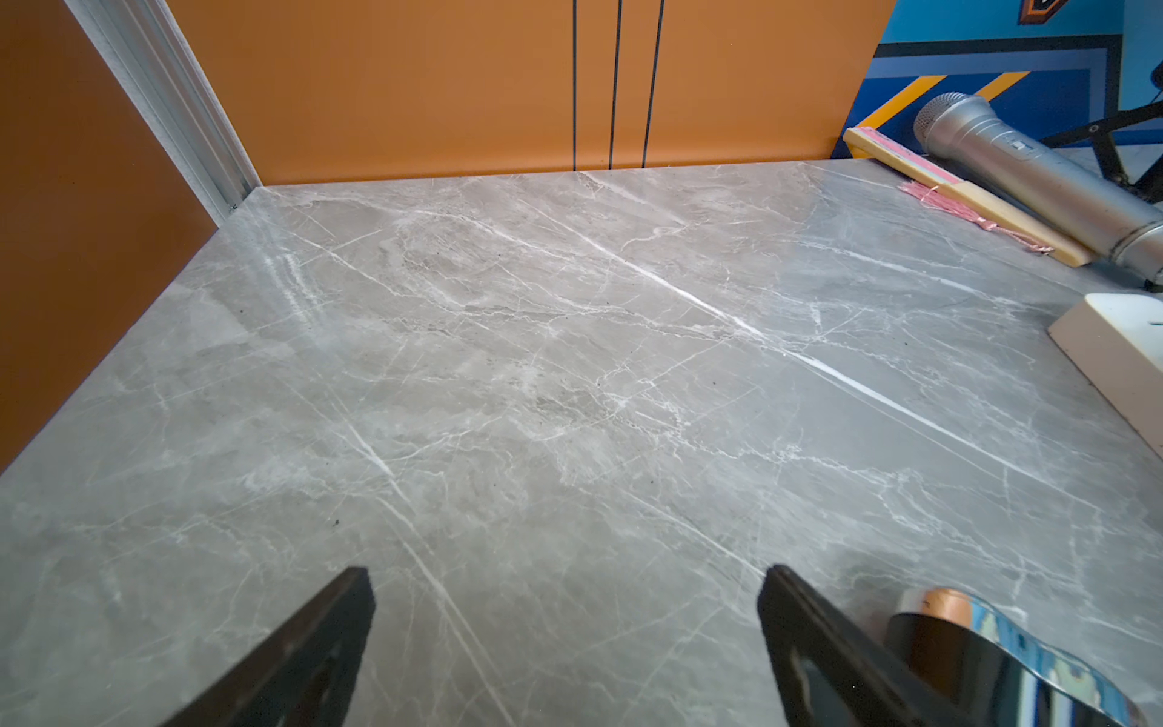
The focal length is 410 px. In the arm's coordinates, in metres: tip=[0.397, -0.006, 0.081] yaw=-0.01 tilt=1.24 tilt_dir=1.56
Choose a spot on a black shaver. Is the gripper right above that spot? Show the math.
Black shaver: pixel (982, 655)
Where the gripper would land: (569, 653)
Gap right in the picture ≈ 0.116 m
Gap up in the picture ≈ -0.007 m
Picture right, in the arm's axes = (cos(yaw), sin(yaw)) = (cos(-0.01), sin(-0.01)) = (1.000, -0.010)
Picture up, in the arm's axes = (-sin(yaw), cos(yaw)) = (0.010, 1.000)
Move = gap right × picture right + gap up × picture up = 0.116 × (1.000, -0.010) + (-0.007) × (0.010, 1.000) = (0.116, -0.008) m
New position = tip + move = (0.397, -0.006) + (0.116, -0.008) = (0.513, -0.014) m
Length of the move = √(0.116² + (-0.008)²) = 0.116 m
Lined up (within 0.02 m)? 0.116 ≥ 0.02, so no
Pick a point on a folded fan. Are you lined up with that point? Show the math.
Folded fan: pixel (970, 195)
Where the gripper would land: (569, 653)
Gap right in the picture ≈ 0.323 m
Gap up in the picture ≈ 0.285 m
Picture right, in the arm's axes = (cos(yaw), sin(yaw)) = (cos(-0.01), sin(-0.01)) = (1.000, -0.010)
Picture up, in the arm's axes = (-sin(yaw), cos(yaw)) = (0.010, 1.000)
Move = gap right × picture right + gap up × picture up = 0.323 × (1.000, -0.010) + 0.285 × (0.010, 1.000) = (0.326, 0.282) m
New position = tip + move = (0.397, -0.006) + (0.326, 0.282) = (0.723, 0.276) m
Length of the move = √(0.326² + 0.282²) = 0.431 m
Lined up (within 0.02 m)? 0.431 ≥ 0.02, so no
